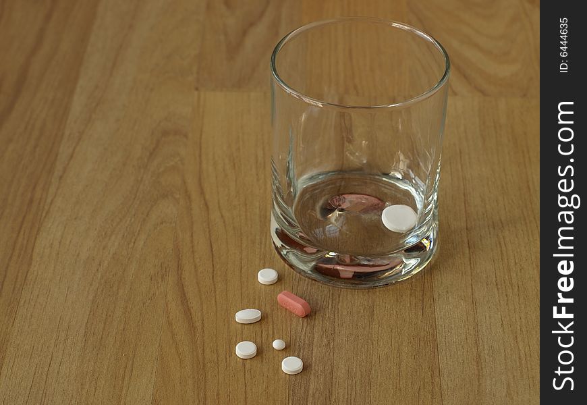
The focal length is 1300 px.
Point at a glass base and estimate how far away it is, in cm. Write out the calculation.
Pixel: (353, 264)
Endpoints: (278, 253), (428, 262)
Size in the image = √((428 − 278)² + (262 − 253)²) = 150 px
Real size ≈ 6.9 cm
Depth = focal length × real size / size in the image = 1300 × 6.9 / 150 = 59.8 cm
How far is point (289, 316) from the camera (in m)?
0.587
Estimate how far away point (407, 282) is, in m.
0.603
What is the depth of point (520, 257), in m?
0.617
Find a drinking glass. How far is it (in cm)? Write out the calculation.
Pixel: (357, 149)
Endpoints: (351, 287), (361, 17)
Size in the image = √((361 − 351)² + (287 − 17)²) = 270 px
Real size ≈ 12.7 cm
Depth = focal length × real size / size in the image = 1300 × 12.7 / 270 = 61.1 cm
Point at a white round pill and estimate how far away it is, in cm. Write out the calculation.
Pixel: (399, 218)
Endpoints: (381, 217), (417, 219)
Size in the image = √((417 − 381)² + (219 − 217)²) = 36 px
Real size ≈ 1.7 cm
Depth = focal length × real size / size in the image = 1300 × 1.7 / 36 = 61.4 cm
